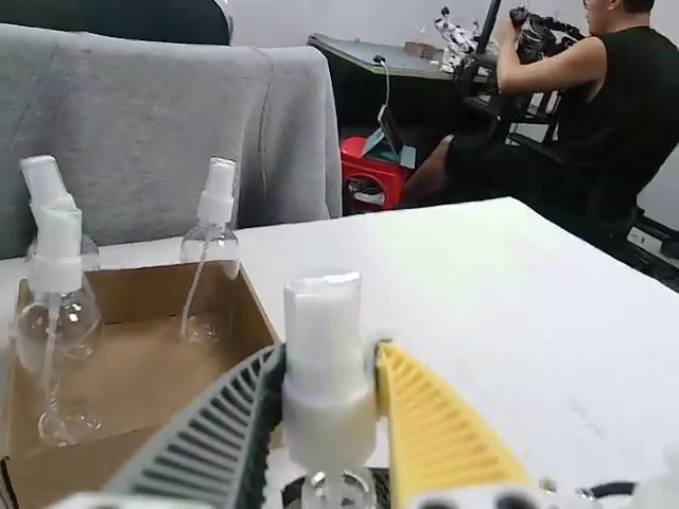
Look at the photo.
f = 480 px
the spot at pixel x=503, y=279 z-depth: 0.632 m.
nearer item, the spot at pixel x=70, y=71 vs the spot at pixel x=527, y=282: The spot at pixel x=70, y=71.
distance camera to the spot at pixel x=127, y=349: 0.423 m.
the spot at pixel x=308, y=159 depth estimate: 0.661 m.
